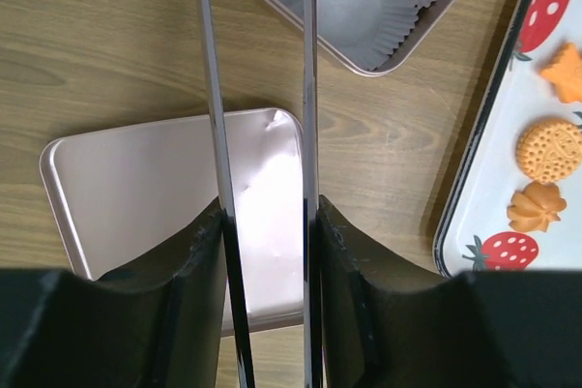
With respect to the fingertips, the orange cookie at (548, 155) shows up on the right side of the frame.
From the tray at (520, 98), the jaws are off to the left as seen in the photo.
